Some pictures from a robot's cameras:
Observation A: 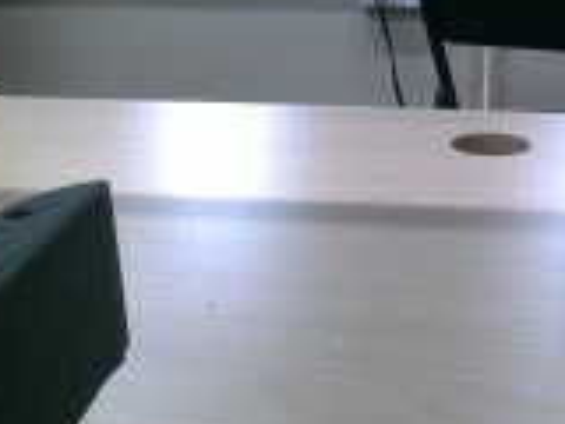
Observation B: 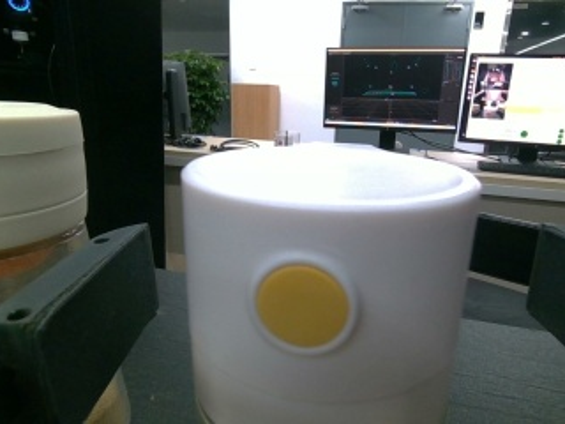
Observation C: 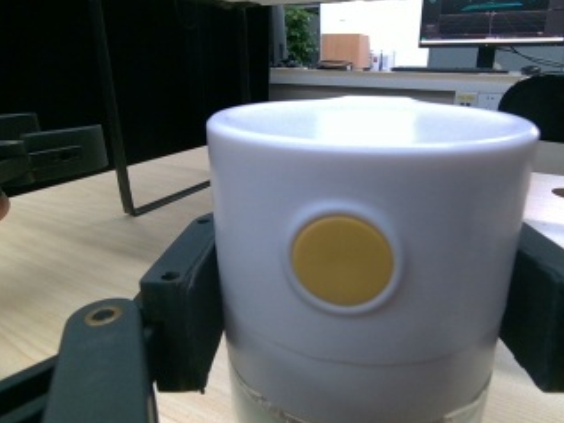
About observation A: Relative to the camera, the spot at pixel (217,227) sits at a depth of 0.37 m.
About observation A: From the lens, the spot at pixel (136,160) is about 0.48 m away.
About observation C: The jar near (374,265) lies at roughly 0.06 m from the camera.
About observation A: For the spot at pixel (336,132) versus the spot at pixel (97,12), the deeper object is the spot at pixel (97,12).
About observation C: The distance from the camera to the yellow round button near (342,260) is 0.06 m.
